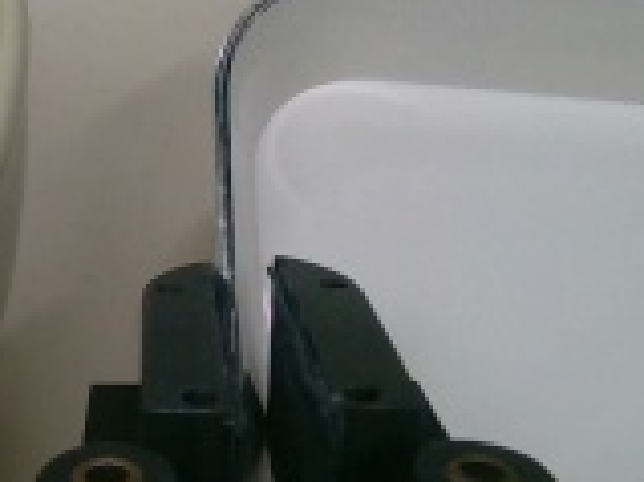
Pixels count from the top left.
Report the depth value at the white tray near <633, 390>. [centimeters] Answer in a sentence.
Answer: The range from the camera to the white tray near <633, 390> is 12.7 centimeters.
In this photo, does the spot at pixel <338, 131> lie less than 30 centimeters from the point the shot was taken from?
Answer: Yep.
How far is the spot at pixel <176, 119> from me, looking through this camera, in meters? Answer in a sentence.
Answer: The estimated depth of the spot at pixel <176, 119> from the camera is 0.164 meters.
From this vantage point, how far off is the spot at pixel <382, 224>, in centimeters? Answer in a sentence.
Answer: The distance from the camera to the spot at pixel <382, 224> is 13.9 centimeters.
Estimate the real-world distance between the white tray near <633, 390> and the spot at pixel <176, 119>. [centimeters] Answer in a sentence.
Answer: The vector from the white tray near <633, 390> to the spot at pixel <176, 119> has a length of 8.9 centimeters.
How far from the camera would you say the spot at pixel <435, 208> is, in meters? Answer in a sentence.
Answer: The range from the camera to the spot at pixel <435, 208> is 0.143 meters.
